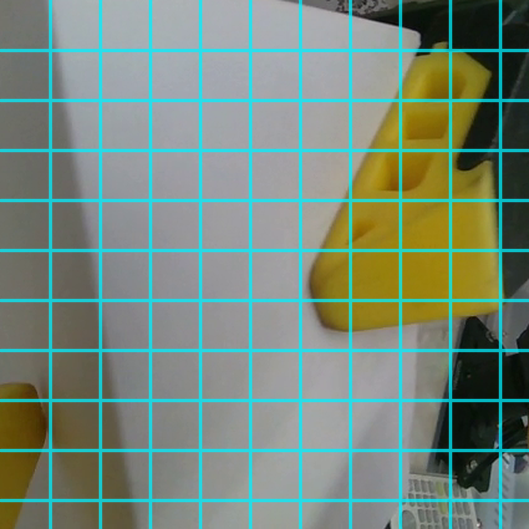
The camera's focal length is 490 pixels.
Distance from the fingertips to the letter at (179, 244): 4cm.
